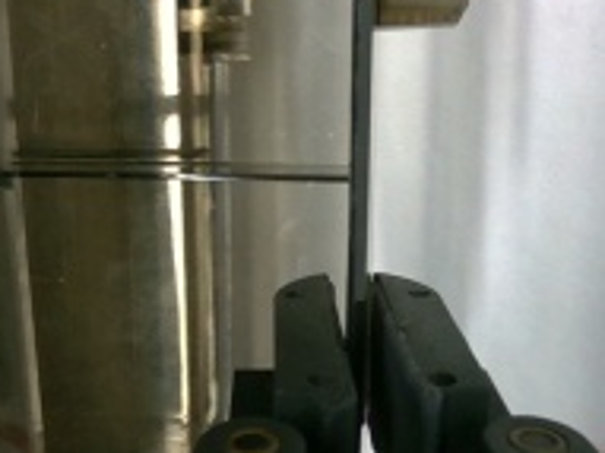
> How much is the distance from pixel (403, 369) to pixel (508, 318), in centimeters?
approx. 6.9 cm
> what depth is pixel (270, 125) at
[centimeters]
approx. 14.4 cm
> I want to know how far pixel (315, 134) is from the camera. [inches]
approx. 5.6 in
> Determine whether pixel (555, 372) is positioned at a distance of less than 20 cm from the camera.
yes
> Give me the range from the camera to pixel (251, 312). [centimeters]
approx. 15.0 cm
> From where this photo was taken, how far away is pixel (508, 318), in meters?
approx. 0.142 m
